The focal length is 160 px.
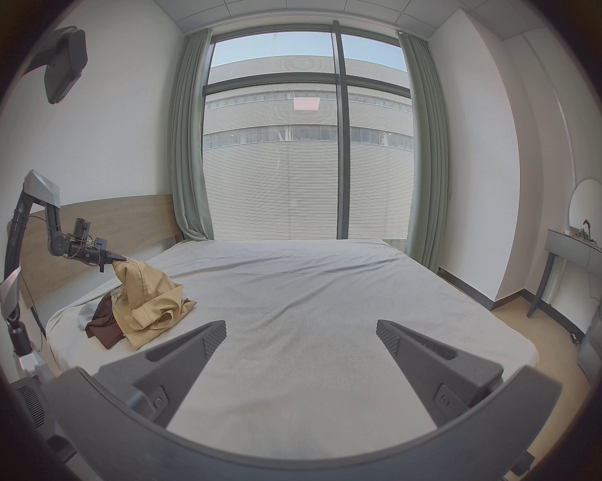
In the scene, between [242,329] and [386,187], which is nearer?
[242,329]

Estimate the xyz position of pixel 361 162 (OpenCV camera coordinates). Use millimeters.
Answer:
(566, -720, 1360)

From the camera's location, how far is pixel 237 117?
4.265 ft

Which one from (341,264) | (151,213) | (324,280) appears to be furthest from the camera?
(151,213)

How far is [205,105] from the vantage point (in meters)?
1.240

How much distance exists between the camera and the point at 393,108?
4.035ft

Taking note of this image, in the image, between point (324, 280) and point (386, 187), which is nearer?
point (324, 280)

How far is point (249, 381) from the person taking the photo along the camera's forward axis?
11.33 inches

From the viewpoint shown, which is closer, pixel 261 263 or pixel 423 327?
pixel 423 327

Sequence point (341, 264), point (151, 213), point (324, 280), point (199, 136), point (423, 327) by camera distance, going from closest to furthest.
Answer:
point (423, 327) < point (324, 280) < point (341, 264) < point (151, 213) < point (199, 136)

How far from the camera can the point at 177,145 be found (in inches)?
44.64

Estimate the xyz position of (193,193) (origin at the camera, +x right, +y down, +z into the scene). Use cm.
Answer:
(-99.5, -43.3, 131.0)

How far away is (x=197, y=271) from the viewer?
80.5cm

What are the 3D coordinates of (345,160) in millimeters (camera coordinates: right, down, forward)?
(402, -715, 1326)

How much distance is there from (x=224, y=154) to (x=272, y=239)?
3.196 ft

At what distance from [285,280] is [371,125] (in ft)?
5.181

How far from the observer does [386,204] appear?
1452 millimetres

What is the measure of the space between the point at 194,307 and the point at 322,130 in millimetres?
1690

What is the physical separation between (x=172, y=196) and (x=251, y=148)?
0.895 metres

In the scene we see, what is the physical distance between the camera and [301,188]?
1.517 metres

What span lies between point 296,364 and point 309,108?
187.2cm

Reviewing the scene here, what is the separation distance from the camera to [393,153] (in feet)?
4.369

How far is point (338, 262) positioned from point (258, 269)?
18.46 inches
